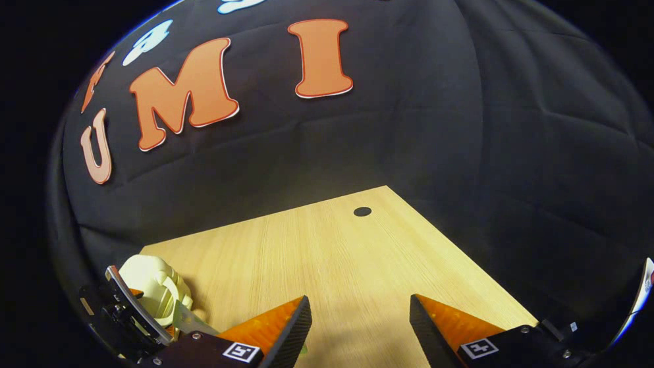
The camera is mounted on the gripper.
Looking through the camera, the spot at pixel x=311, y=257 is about 0.448 m away.
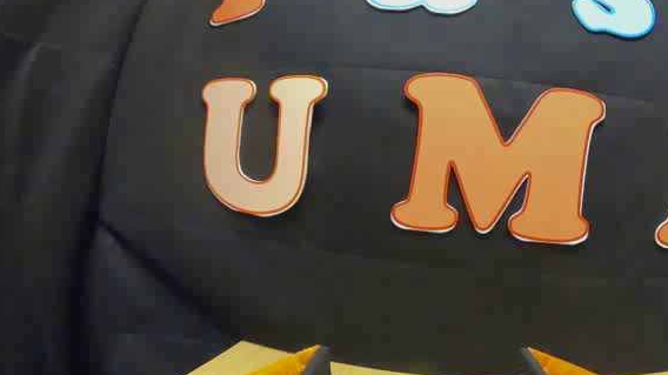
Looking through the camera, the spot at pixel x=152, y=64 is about 0.934 m away.
